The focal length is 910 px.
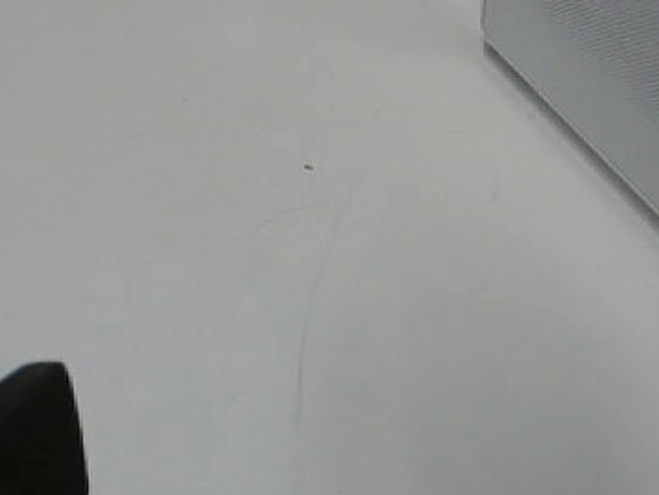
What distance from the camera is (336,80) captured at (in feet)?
1.762

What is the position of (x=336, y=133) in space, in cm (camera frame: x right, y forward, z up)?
(0.4, 50.8, 6.4)

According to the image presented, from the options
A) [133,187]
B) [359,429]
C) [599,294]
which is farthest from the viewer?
[133,187]

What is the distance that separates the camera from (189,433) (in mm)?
400

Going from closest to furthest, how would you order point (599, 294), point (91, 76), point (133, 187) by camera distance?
point (599, 294) → point (133, 187) → point (91, 76)

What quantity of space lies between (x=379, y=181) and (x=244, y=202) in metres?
0.072

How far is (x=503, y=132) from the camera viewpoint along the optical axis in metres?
0.501

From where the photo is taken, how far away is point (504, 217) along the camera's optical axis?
463 millimetres

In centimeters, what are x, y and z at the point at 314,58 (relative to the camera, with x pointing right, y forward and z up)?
(-0.9, 55.0, 11.5)

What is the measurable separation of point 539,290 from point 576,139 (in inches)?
4.26

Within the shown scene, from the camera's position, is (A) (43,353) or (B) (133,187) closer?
(A) (43,353)

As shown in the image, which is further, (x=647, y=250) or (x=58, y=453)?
(x=647, y=250)

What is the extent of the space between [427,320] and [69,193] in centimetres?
20.5

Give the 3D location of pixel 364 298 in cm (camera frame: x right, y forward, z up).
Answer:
(1.7, 43.8, -2.4)

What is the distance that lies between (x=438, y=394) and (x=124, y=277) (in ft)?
0.542

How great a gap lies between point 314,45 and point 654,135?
0.222m

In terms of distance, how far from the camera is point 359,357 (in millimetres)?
417

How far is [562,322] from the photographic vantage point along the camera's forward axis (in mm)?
420

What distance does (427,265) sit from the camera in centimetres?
44.7

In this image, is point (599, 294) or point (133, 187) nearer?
point (599, 294)

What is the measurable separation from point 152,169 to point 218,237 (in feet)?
0.210

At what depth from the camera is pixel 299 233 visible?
1.527 feet

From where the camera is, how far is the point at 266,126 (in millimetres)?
516
